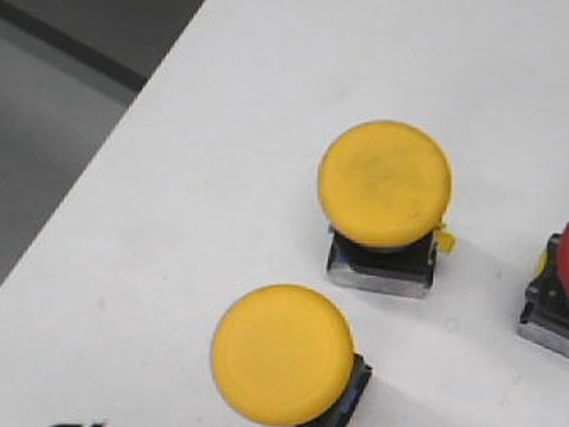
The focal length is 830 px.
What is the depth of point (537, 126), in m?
0.317
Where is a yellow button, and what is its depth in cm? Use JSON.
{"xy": [384, 174], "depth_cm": 23.3}
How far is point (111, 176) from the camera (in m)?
0.313
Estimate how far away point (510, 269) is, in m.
0.302
